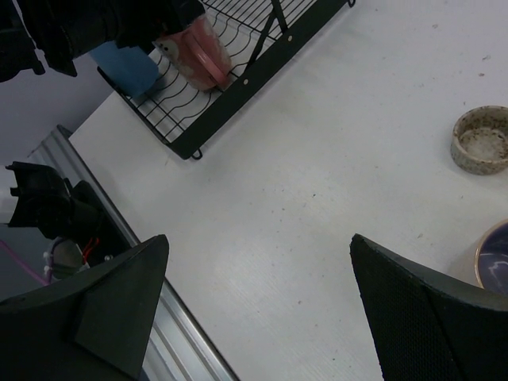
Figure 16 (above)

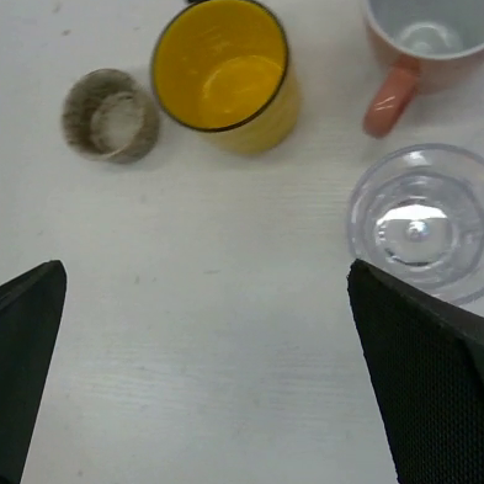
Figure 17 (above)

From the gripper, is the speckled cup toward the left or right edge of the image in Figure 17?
Left
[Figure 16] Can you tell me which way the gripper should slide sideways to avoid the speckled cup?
Left
